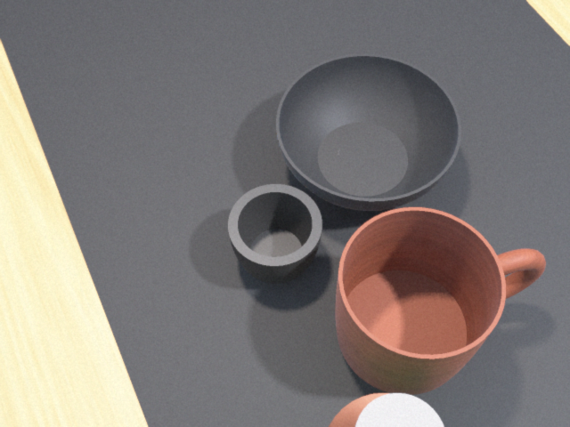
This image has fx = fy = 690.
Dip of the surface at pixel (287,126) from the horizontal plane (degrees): 64
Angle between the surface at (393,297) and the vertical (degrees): 90
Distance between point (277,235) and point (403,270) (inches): 2.8
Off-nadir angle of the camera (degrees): 30
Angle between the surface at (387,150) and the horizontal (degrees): 0
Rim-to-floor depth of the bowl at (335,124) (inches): 1.3
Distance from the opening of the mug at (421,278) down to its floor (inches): 2.3
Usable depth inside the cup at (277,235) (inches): 1.2
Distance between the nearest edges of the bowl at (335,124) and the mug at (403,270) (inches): 0.8
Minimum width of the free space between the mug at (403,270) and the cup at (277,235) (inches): 0.8
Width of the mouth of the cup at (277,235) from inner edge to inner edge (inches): 1.5
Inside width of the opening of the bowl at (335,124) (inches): 3.8
